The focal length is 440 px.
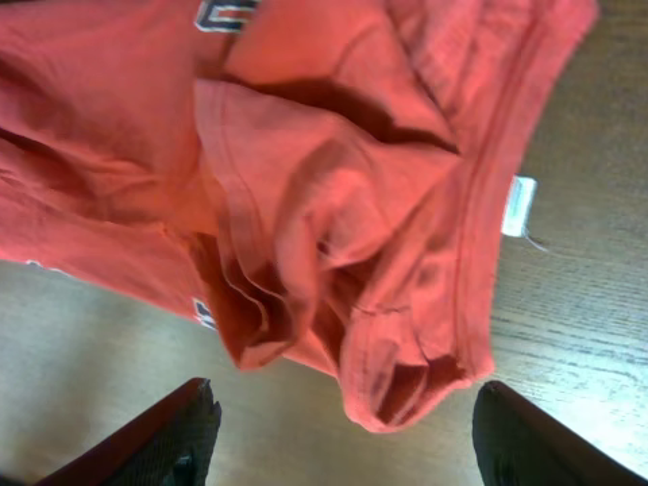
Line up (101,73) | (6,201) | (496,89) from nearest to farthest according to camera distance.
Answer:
(496,89)
(101,73)
(6,201)

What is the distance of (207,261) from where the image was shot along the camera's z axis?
11.28 inches

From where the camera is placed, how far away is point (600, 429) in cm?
26.3

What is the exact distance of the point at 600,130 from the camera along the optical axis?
0.694 ft

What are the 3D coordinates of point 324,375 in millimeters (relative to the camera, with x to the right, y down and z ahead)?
(1, 96, 316)

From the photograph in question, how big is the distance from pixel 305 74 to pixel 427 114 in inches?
2.73

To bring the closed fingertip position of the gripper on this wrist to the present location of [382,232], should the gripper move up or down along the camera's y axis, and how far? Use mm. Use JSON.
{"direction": "up", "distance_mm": 40}

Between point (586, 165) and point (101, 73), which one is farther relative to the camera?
point (101, 73)

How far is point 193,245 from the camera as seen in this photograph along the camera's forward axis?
0.955ft

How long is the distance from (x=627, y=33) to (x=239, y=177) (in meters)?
0.205

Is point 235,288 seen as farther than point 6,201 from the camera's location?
No

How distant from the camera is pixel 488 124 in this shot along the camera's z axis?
221 mm

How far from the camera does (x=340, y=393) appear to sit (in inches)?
12.49

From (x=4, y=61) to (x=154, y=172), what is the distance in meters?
0.129

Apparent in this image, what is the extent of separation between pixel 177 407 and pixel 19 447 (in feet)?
1.741

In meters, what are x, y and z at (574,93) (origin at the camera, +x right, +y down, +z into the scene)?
(0.124, -0.074, 0.210)

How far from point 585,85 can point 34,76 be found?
0.338 metres

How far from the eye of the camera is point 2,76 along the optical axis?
308mm

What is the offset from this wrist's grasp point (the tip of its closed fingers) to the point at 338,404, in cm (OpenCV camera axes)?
(0.6, 8.4, 22.6)

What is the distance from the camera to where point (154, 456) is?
6.8cm

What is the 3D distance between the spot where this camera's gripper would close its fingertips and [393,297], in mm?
154

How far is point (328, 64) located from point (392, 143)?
0.054 m

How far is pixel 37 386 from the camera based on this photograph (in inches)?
16.94

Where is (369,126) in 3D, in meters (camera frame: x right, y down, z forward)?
(0.025, -0.063, 0.235)

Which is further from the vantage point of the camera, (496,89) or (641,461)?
(641,461)

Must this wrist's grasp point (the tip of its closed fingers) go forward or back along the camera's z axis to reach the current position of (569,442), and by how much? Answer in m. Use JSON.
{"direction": "back", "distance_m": 0.031}

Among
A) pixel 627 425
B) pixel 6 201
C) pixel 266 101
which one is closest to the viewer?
pixel 266 101
